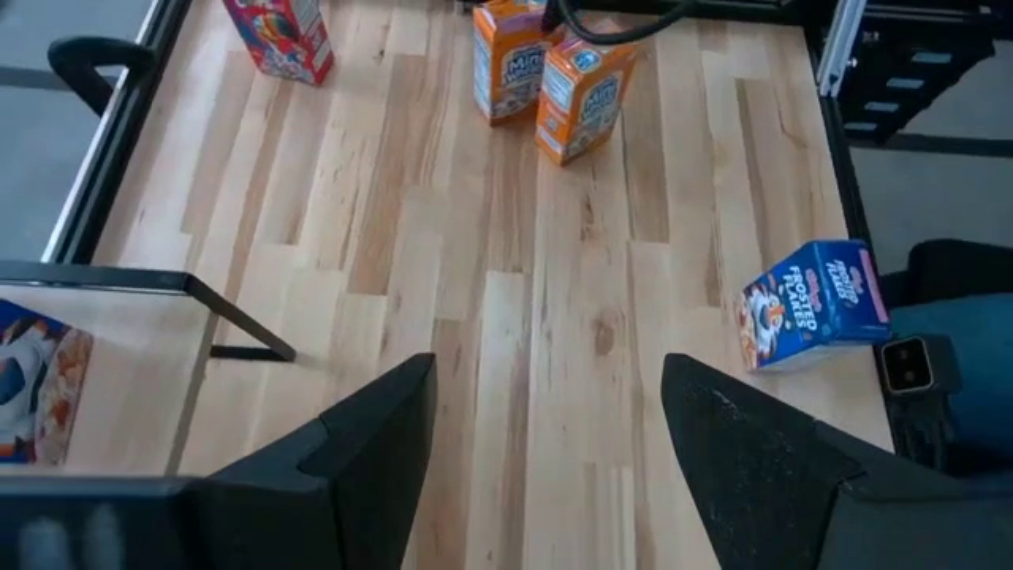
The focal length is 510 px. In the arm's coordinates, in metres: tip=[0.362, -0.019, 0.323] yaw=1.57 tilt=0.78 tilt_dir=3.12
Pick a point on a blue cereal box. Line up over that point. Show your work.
Blue cereal box: at (811, 306)
Spot straight below the gripper: (515, 484)
Offset right in the image ≈ 0.214 m
Offset up in the image ≈ 0.115 m
Image right, in the arm's axes = (cos(yaw), sin(yaw)) = (cos(1.57), sin(1.57)) = (0.001, 1.000)
Image up, in the arm's axes = (-sin(yaw), cos(yaw)) = (-1.000, 0.001)
Move = offset right * image right + offset up * image up = 0.214 * (0.001, 1.000) + 0.115 * (-1.000, 0.001) = (-0.115, 0.214) m
New position = tip + move = (0.362, -0.019) + (-0.115, 0.214) = (0.247, 0.195) m
Length of the move = sqrt((-0.115)^2 + 0.214^2) = 0.243 m
Lined up before the move (within 0.02 m)? 0.243 >= 0.02, so no
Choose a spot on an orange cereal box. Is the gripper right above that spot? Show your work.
Orange cereal box: at (512, 41)
Spot straight below the gripper: (515, 484)
Offset right in the image ≈ -0.005 m
Offset up in the image ≈ 0.352 m
Image right, in the arm's axes = (cos(yaw), sin(yaw)) = (cos(1.57), sin(1.57)) = (0.001, 1.000)
Image up, in the arm's axes = (-sin(yaw), cos(yaw)) = (-1.000, 0.001)
Move = offset right * image right + offset up * image up = -0.005 * (0.001, 1.000) + 0.352 * (-1.000, 0.001) = (-0.352, -0.005) m
New position = tip + move = (0.362, -0.019) + (-0.352, -0.005) = (0.010, -0.024) m
Length of the move = sqrt((-0.352)^2 + (-0.005)^2) = 0.352 m
Lined up (within 0.02 m)? 0.352 >= 0.02, so no
